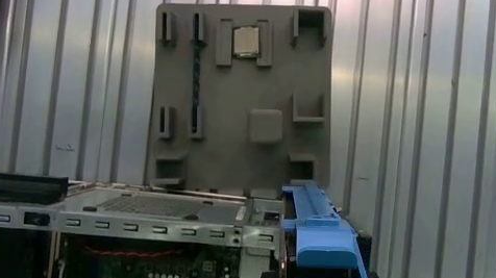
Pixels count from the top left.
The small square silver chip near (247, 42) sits 47.8 centimetres from the camera.
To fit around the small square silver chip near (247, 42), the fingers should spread 3.0 centimetres.
